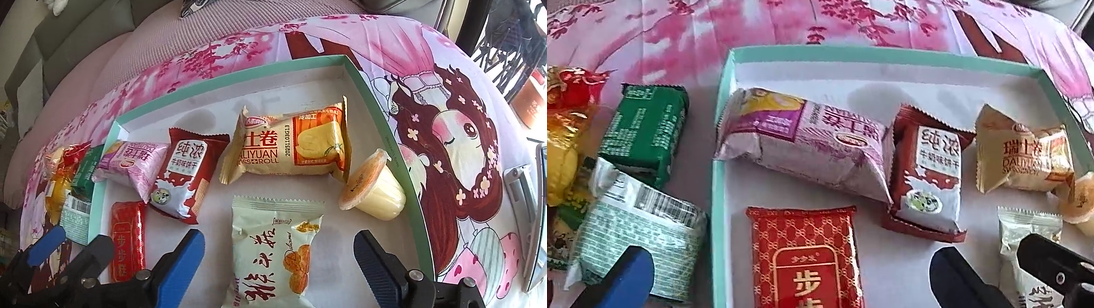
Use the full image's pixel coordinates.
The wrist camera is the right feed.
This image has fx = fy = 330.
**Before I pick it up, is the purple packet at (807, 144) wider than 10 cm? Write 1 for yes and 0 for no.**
0

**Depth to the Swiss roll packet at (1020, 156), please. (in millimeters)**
170 mm.

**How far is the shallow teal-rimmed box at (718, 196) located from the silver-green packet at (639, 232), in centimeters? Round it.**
4 cm.

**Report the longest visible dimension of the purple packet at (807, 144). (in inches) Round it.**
3 in.

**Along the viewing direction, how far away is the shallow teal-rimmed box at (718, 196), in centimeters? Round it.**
16 cm.

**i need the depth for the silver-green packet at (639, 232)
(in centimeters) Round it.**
14 cm.

